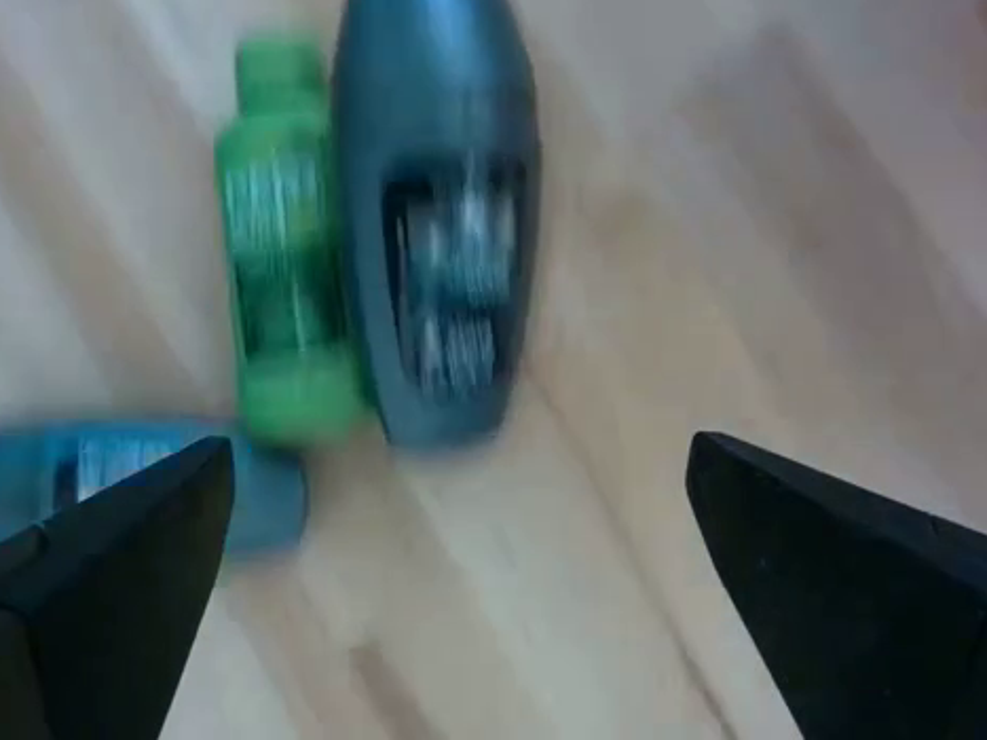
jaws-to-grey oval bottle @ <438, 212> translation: 6 mm to the left, 35 mm up, 45 mm forward.
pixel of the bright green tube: <277, 265>
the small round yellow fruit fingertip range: No small round yellow fruit in view.
